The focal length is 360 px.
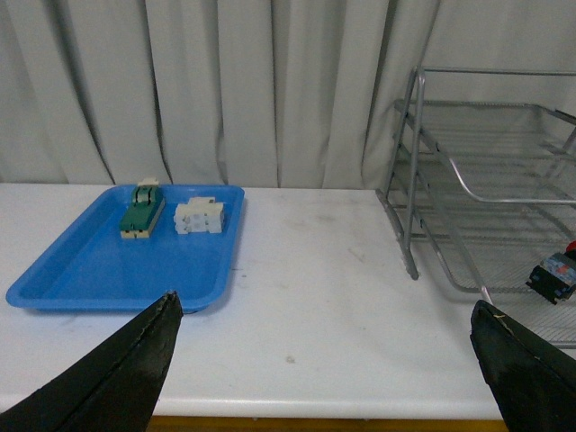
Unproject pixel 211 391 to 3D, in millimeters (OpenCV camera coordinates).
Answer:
(-78, 174, 366)

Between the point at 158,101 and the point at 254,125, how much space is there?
0.179 metres

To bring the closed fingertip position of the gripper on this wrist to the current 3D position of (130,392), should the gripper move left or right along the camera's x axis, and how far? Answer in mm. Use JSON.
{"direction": "left", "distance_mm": 42}

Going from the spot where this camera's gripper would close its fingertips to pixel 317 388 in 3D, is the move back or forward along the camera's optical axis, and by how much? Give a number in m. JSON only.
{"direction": "forward", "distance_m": 0.269}

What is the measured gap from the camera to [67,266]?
52.9 cm

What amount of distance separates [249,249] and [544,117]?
0.566m

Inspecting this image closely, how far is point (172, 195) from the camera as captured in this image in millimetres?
697

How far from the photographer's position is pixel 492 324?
89mm

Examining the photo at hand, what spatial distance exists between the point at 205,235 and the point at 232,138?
204mm

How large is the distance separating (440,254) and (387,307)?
10.9 centimetres

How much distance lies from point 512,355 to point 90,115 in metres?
0.781

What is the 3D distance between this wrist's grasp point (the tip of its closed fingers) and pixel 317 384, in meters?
0.311

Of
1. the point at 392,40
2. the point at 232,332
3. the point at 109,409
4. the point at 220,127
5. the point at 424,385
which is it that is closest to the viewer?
the point at 109,409

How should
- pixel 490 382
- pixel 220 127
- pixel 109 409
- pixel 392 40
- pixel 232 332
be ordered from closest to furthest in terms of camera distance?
pixel 109 409, pixel 490 382, pixel 232 332, pixel 392 40, pixel 220 127

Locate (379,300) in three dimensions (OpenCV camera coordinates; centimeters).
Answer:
(12.3, 10.6, 48.1)

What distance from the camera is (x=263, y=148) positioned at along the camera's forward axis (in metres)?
0.701

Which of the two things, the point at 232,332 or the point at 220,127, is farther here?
the point at 220,127

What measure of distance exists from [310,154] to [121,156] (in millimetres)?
376

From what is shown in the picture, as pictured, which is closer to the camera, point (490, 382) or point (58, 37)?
point (490, 382)

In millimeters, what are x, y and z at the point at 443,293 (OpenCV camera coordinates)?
(214, 100, 492)

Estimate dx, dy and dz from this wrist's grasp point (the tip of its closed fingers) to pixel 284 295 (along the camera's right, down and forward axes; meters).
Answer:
(-0.013, 0.079, 0.386)

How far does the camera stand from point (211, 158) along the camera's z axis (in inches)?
28.10

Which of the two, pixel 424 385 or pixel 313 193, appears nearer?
pixel 424 385

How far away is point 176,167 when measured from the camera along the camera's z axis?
0.727 metres

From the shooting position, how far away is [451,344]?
419 millimetres

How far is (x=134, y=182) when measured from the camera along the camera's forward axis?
0.751 m

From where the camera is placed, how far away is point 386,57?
24.16 inches
